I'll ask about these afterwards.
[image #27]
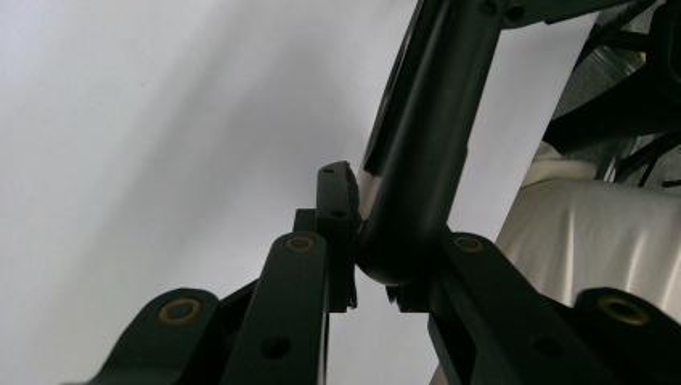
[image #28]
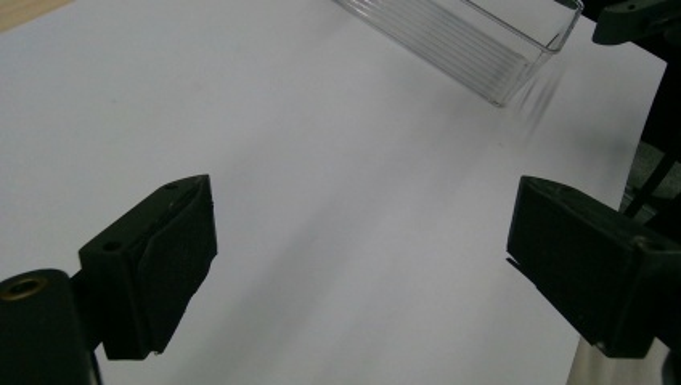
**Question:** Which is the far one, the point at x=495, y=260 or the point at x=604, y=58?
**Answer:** the point at x=604, y=58

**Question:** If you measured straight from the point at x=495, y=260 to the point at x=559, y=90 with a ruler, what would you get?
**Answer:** ~235 millimeters

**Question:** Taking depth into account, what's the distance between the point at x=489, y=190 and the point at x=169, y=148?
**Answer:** ~263 millimeters

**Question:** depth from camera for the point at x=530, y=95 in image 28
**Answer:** ~369 millimeters

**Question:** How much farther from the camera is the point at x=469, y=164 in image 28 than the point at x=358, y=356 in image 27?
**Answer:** 74 millimeters

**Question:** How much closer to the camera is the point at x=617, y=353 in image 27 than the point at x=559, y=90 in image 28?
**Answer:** 331 millimeters

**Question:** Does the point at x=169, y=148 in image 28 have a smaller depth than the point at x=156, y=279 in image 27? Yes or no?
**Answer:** no

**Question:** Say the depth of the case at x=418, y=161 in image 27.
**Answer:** ~76 millimeters

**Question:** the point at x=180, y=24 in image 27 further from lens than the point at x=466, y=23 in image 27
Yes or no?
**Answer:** yes

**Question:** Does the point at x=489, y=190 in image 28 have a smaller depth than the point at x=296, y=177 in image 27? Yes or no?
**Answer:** no

